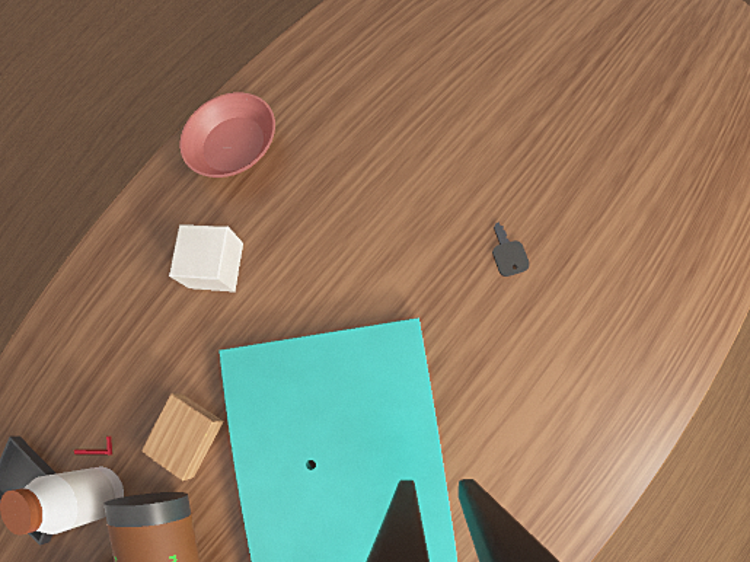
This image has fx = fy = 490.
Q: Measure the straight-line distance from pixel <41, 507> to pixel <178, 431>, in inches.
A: 4.6 inches
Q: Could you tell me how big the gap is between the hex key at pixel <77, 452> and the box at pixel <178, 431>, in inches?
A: 1.6 inches
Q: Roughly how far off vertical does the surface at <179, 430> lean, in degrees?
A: 90 degrees
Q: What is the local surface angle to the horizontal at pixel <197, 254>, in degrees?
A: 0 degrees
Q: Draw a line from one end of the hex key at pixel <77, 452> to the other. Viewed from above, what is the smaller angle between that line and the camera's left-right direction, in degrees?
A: 5 degrees
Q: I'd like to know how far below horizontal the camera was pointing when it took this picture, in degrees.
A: 75 degrees
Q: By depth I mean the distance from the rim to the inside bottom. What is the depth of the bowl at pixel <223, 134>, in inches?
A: 0.7 inches
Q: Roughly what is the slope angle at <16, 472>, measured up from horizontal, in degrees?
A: 0 degrees
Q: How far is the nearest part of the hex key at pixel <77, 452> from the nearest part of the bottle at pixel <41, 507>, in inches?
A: 0.4 inches
